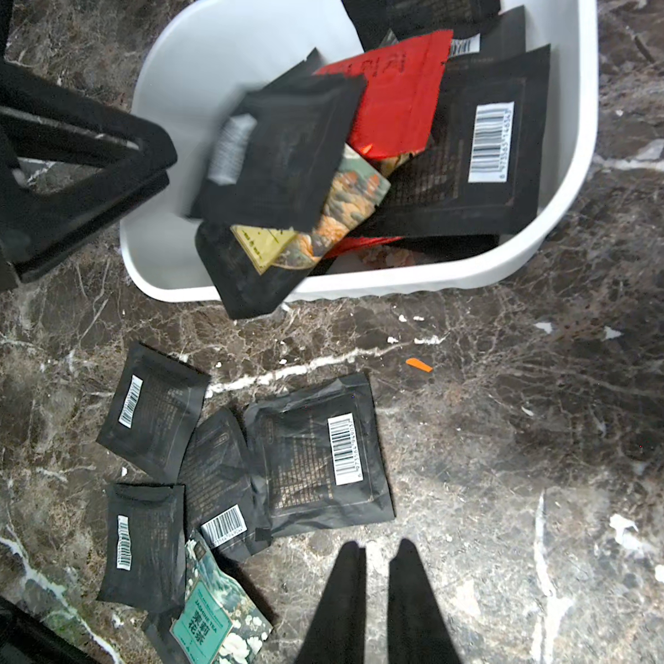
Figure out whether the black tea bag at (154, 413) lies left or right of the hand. Left
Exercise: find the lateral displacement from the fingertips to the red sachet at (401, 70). Right: 1 centimeter
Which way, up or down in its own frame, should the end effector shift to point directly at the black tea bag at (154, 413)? Down
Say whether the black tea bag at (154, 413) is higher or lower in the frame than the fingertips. Higher
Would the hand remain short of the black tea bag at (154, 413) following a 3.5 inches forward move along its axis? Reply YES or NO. YES
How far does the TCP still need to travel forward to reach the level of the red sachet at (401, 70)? 14 centimeters
